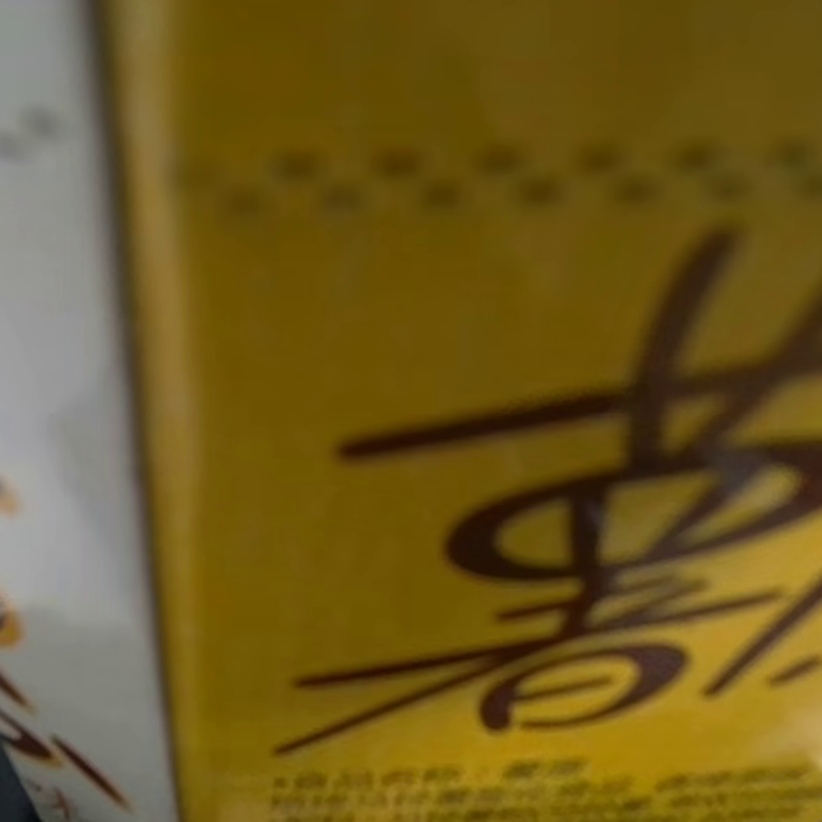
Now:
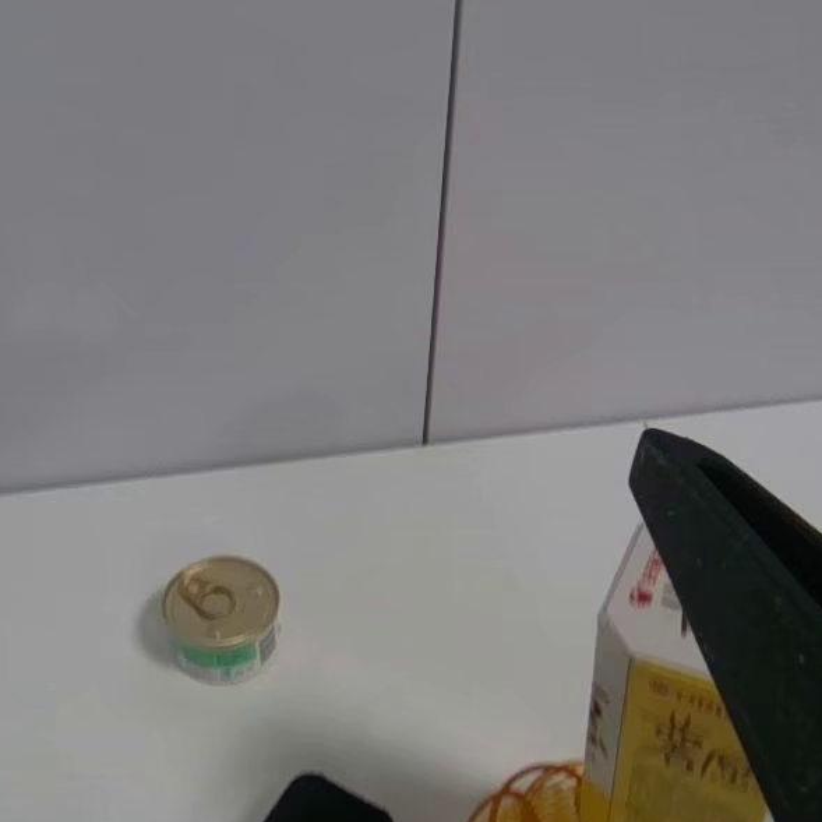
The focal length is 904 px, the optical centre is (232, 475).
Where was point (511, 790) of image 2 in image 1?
out of view
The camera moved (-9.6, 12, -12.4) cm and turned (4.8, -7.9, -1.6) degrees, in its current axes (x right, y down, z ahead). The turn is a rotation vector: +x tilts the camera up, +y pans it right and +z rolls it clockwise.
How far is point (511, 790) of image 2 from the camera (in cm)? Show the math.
Same point in image 1: out of view, so can't triangulate
Depth by eye ≈ 40.8 cm
